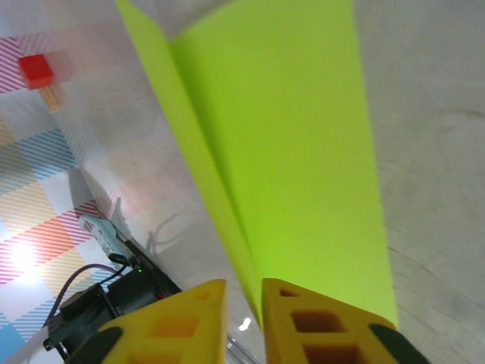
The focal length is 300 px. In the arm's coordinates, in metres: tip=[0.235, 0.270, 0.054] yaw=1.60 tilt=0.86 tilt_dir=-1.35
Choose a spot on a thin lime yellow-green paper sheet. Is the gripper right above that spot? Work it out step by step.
Thin lime yellow-green paper sheet: at (258, 87)
Going straight down, the gripper lands at: (330, 227)
Gap right in the picture ≈ -0.040 m
Gap up in the picture ≈ 0.047 m
Picture right, in the arm's axes = (cos(yaw), sin(yaw)) = (cos(1.60), sin(1.60)) = (-0.029, 1.000)
Picture up, in the arm's axes = (-sin(yaw), cos(yaw)) = (-1.000, -0.029)
Move = gap right · picture right + gap up · picture up = -0.040 · (-0.029, 1.000) + 0.047 · (-1.000, -0.029) = (-0.046, -0.041) m
Target = tip + move = (0.235, 0.270) + (-0.046, -0.041) = (0.189, 0.229) m
Distance to move = √((-0.046)² + (-0.041)²) = 0.062 m
Lined up (within 0.02 m)? 0.062 ≥ 0.02, so no
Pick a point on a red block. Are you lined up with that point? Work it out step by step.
Red block: at (35, 71)
Going straight down, the gripper lands at: (330, 227)
Gap right in the picture ≈ -0.429 m
Gap up in the picture ≈ -0.010 m (as if seen from straight overhead; perspective puts the point's pixel above the landing spot)
Picture right, in the arm's axes = (cos(yaw), sin(yaw)) = (cos(1.60), sin(1.60)) = (-0.029, 1.000)
Picture up, in the arm's axes = (-sin(yaw), cos(yaw)) = (-1.000, -0.029)
Move = gap right · picture right + gap up · picture up = -0.429 · (-0.029, 1.000) + (-0.010) · (-1.000, -0.029) = (0.022, -0.429) m
Target = tip + move = (0.235, 0.270) + (0.022, -0.429) = (0.257, -0.159) m
Distance to move = √(0.022² + (-0.429)²) = 0.430 m
Lined up (within 0.02 m)? 0.430 ≥ 0.02, so no
